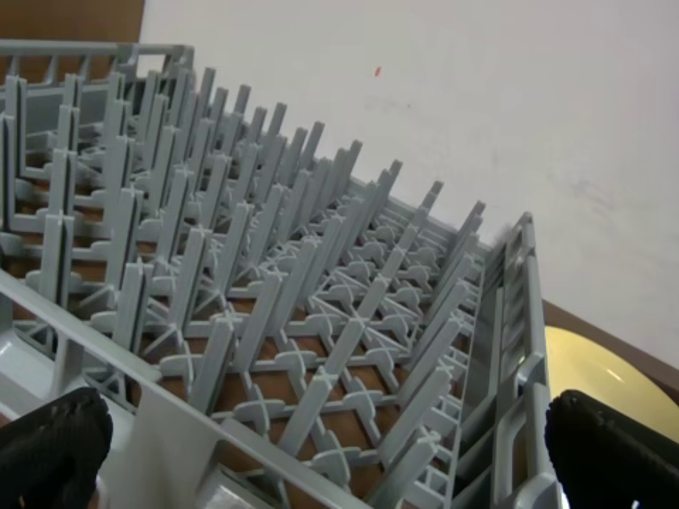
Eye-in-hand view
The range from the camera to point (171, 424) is 0.165 meters.
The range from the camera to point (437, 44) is 0.542 meters.
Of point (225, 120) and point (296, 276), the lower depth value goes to point (296, 276).
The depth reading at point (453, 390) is 0.370 meters.
